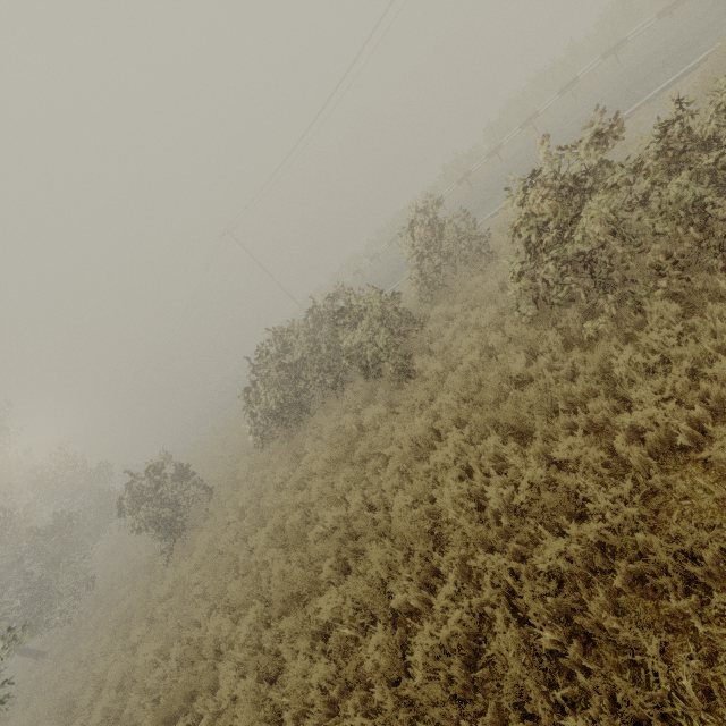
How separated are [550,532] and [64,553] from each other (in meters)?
25.4

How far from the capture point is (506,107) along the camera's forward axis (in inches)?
1032

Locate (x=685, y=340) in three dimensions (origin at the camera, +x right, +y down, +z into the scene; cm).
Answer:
(457, -31, 514)

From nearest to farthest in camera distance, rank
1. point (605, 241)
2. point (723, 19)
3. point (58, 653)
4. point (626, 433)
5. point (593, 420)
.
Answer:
point (626, 433) → point (593, 420) → point (605, 241) → point (723, 19) → point (58, 653)

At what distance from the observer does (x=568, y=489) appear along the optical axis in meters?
4.76

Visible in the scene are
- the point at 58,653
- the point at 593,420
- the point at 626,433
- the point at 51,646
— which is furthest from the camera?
the point at 51,646

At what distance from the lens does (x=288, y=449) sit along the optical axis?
42.1ft

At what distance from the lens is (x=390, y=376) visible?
10680 millimetres

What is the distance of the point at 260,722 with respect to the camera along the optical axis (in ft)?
18.6

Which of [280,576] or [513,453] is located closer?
[513,453]

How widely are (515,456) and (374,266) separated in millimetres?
25530

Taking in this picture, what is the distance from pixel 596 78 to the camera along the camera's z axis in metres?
17.9

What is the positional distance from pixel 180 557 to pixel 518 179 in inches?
641

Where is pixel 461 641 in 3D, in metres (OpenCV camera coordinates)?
(1.18, 3.34, 4.35)

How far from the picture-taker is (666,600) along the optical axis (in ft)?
10.7

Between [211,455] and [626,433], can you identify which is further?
[211,455]

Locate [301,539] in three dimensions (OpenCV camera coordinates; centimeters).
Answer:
(-152, 433, 891)

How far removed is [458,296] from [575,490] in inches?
308

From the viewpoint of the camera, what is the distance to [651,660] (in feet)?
9.95

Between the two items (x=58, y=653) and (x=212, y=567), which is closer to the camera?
(x=212, y=567)

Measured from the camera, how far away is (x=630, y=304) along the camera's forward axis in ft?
18.0

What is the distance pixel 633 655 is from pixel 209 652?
27.8 ft
